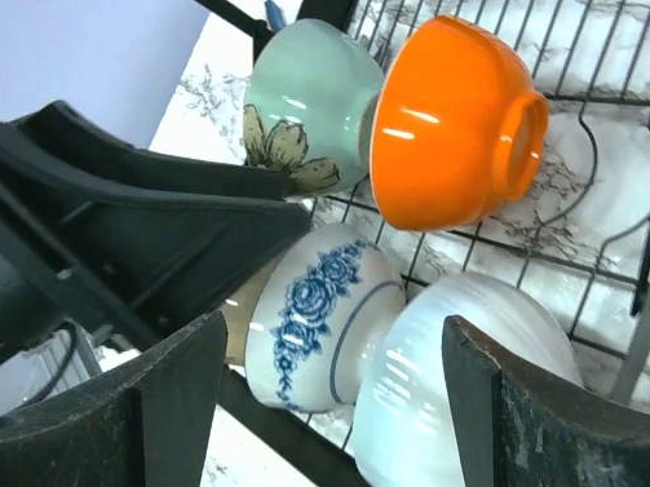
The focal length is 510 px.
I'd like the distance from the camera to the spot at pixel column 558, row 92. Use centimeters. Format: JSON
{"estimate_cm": 30.8}

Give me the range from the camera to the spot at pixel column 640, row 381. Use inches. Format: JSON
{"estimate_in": 9.6}

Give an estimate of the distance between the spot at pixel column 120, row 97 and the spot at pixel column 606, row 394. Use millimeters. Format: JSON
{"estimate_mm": 626}

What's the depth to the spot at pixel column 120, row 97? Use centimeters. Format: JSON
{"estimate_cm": 65.4}

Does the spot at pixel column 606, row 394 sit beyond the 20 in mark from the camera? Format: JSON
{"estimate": false}

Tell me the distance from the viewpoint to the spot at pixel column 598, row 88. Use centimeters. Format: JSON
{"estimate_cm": 29.2}

